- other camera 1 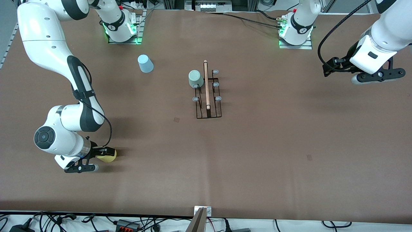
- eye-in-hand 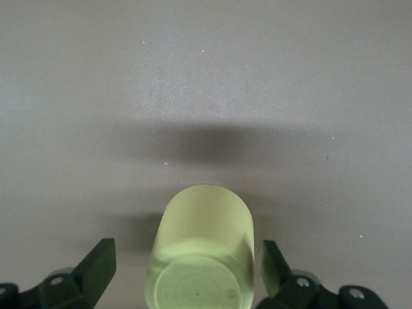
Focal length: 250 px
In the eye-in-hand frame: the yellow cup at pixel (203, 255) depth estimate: 4.7 inches
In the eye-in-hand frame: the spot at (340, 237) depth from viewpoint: 7.8 inches
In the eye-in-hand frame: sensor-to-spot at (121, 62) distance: 7.6 inches
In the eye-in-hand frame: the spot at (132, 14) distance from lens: 7.4 inches
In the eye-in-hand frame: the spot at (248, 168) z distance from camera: 7.8 inches
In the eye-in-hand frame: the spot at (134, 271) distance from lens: 8.3 inches
